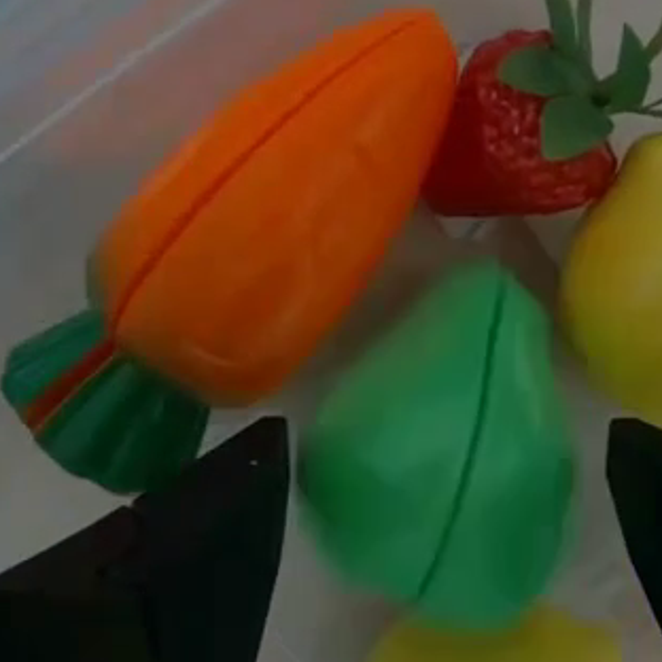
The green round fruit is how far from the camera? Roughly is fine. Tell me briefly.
I'd say 10 cm.
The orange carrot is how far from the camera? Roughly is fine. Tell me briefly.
I'd say 10 cm.
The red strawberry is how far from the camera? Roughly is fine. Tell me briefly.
I'd say 11 cm.
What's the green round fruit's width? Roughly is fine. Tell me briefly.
Around 5 cm across.
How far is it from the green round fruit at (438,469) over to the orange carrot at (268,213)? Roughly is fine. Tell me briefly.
Straight line: 4 cm.
